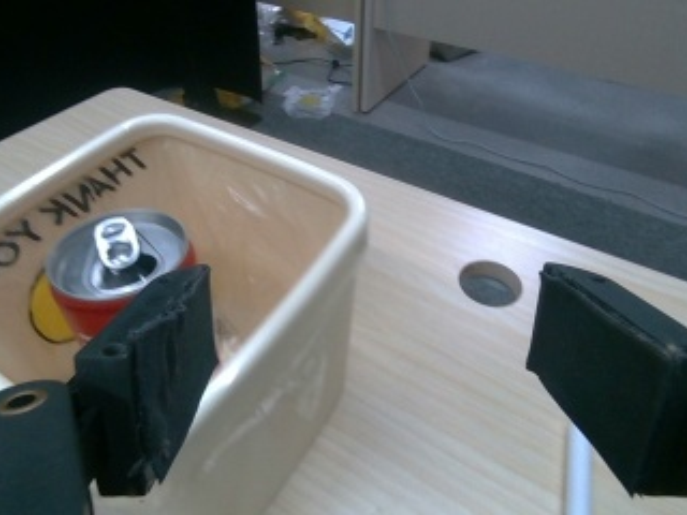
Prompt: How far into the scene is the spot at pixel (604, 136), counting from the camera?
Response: 180 cm

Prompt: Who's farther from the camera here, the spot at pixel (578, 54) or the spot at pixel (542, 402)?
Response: The spot at pixel (578, 54)

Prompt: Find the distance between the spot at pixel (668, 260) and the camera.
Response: 134 cm

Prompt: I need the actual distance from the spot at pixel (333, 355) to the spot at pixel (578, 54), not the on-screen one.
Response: 151 cm

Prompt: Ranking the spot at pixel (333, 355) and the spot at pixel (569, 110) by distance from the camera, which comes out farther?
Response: The spot at pixel (569, 110)

